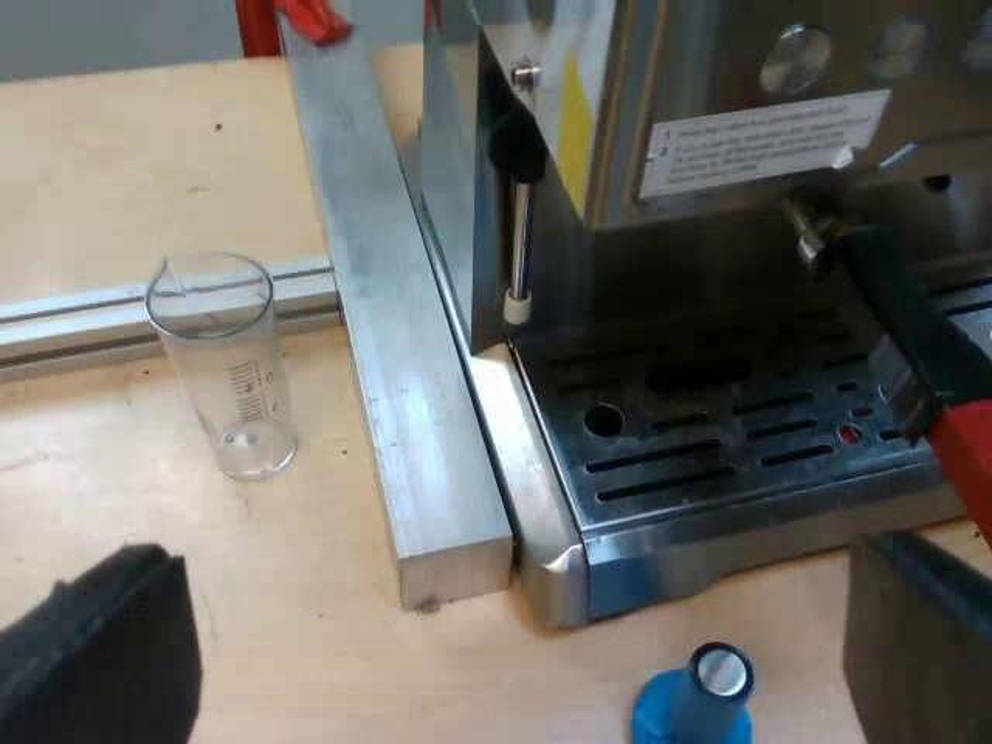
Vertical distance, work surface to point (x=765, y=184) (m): 0.234
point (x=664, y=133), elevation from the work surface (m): 0.257
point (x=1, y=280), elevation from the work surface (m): 0.000
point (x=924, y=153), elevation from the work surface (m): 0.235
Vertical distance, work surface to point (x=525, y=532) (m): 0.051
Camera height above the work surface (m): 0.411
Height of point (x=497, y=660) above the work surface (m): 0.000
